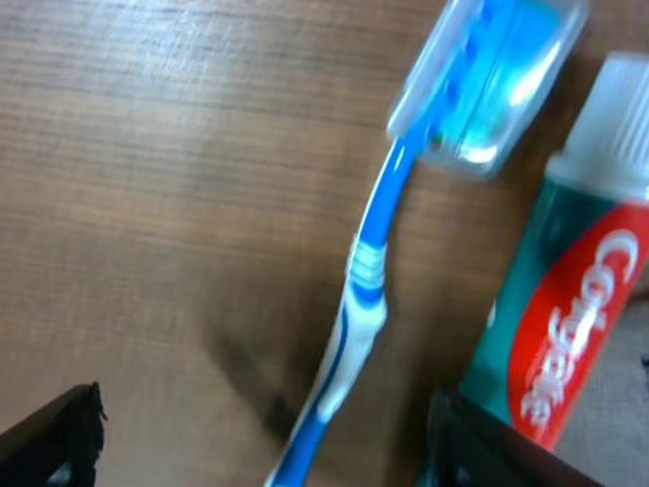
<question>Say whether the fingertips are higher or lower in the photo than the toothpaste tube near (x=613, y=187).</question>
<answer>lower</answer>
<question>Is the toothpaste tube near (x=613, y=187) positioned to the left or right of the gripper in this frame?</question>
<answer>right</answer>
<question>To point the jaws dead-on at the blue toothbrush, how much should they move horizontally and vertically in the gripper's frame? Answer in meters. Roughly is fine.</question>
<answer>right: 0.04 meters and up: 0.07 meters</answer>
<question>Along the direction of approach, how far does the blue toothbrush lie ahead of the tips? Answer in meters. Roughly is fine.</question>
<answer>0.02 meters</answer>
